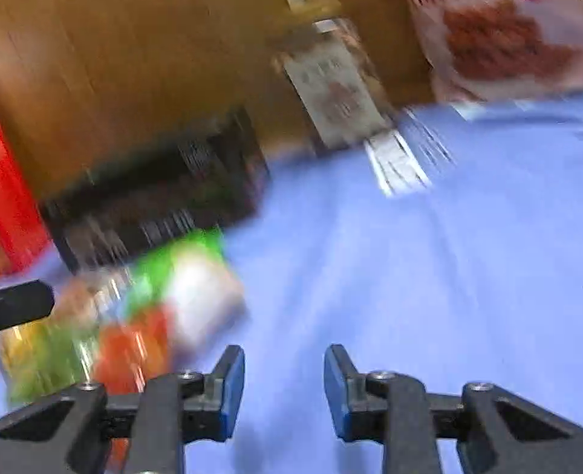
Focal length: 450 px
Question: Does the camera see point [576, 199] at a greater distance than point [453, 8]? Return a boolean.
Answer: False

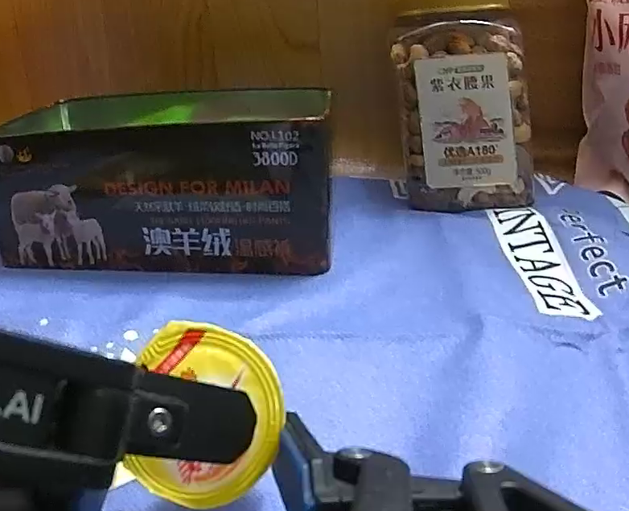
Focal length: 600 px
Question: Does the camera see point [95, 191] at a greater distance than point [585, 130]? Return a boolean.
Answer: False

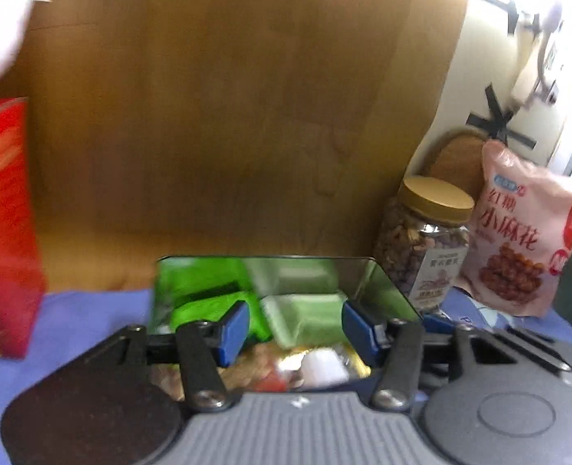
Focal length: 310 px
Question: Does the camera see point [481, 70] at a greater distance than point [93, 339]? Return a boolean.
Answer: True

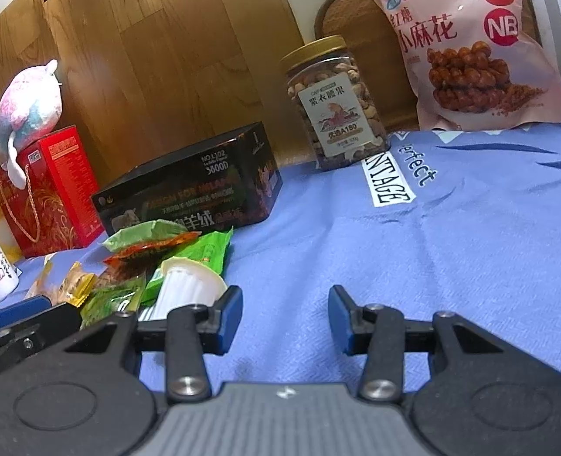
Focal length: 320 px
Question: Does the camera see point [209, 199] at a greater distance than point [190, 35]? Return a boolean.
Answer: False

